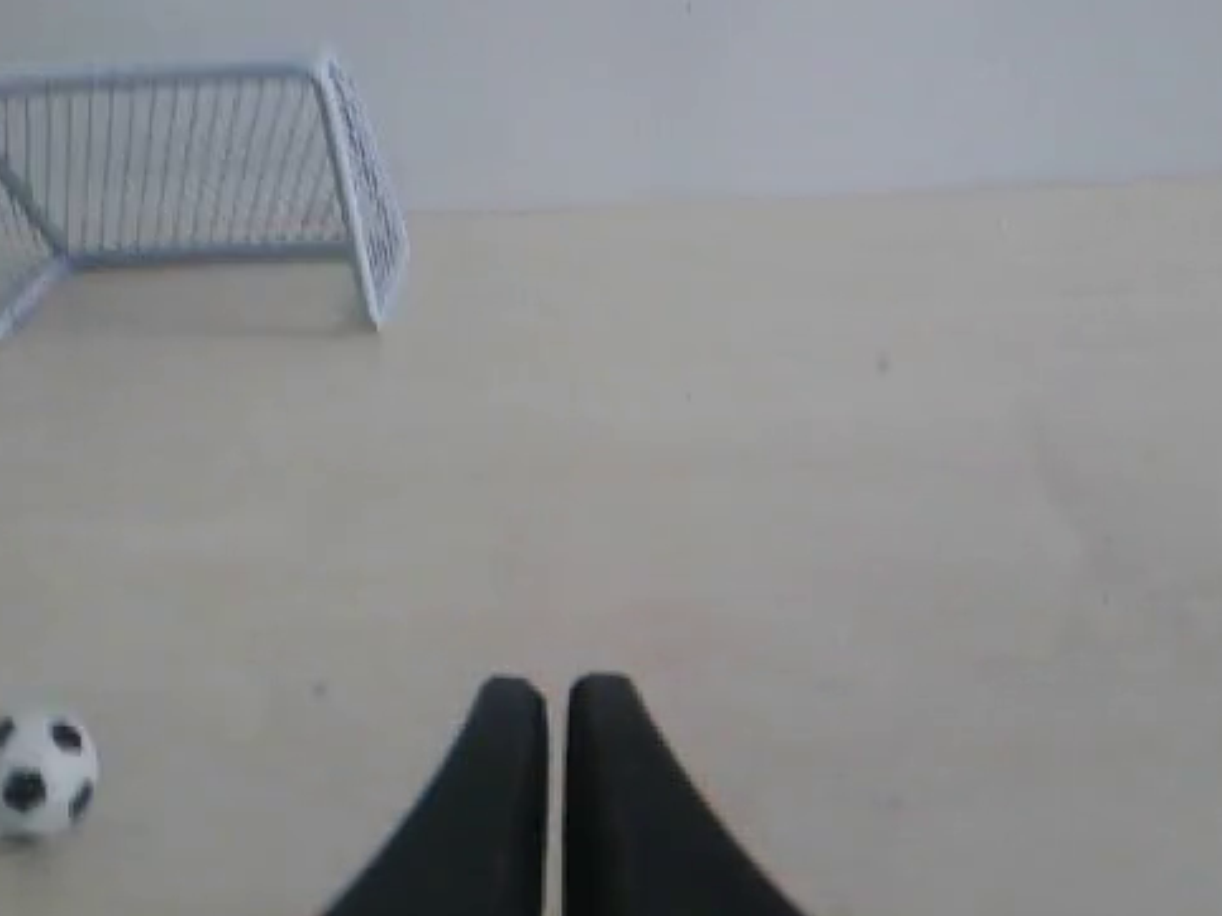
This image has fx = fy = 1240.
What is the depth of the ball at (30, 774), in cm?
33.6
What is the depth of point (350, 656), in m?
0.411
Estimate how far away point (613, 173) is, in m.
0.675
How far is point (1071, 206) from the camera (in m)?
0.646
